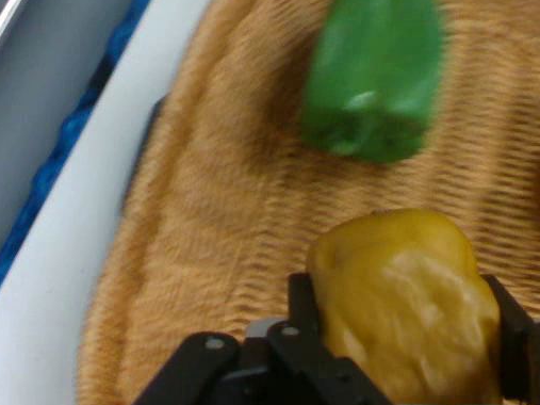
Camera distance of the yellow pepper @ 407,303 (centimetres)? Approx. 15 centimetres
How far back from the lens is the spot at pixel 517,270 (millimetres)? Approx. 322 millimetres
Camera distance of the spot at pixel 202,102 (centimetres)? Approx. 31 centimetres
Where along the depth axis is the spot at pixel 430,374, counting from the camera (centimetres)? Approx. 15 centimetres
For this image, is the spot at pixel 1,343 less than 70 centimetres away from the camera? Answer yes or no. Yes
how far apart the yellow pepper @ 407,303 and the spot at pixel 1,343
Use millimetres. Approx. 278 millimetres
